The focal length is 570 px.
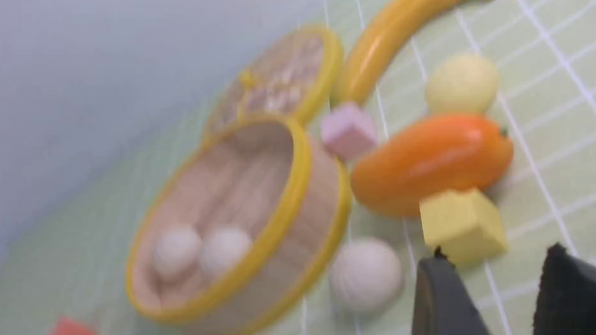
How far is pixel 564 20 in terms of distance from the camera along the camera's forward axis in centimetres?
42.1

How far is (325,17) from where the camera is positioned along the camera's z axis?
703mm

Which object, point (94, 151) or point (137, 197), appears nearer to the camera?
point (137, 197)

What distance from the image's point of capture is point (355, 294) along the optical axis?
0.379 meters

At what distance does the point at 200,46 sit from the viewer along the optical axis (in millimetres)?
835

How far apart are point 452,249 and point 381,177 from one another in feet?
0.220

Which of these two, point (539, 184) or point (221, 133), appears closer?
point (539, 184)

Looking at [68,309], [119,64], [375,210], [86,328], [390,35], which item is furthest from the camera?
[119,64]

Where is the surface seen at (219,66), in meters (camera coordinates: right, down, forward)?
(-0.118, -0.151, 0.858)

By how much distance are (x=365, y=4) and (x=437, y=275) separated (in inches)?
22.62

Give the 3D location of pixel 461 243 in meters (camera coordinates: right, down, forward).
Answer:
(0.097, 0.045, 0.350)

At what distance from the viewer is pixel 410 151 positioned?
0.375 meters

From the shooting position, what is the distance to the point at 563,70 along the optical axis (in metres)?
0.396

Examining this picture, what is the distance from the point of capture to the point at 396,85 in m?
0.518

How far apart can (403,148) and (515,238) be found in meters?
0.085

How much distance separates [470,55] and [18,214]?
88.0 cm

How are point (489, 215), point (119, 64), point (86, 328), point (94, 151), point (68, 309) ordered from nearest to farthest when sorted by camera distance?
point (489, 215), point (86, 328), point (68, 309), point (119, 64), point (94, 151)

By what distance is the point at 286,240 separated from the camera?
0.427 metres

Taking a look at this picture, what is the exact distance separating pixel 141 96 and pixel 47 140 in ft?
0.603

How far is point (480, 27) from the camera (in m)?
0.482

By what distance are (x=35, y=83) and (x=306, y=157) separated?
57.7cm

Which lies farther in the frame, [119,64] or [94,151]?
[94,151]

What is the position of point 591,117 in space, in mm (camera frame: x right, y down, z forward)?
(178, -31, 360)
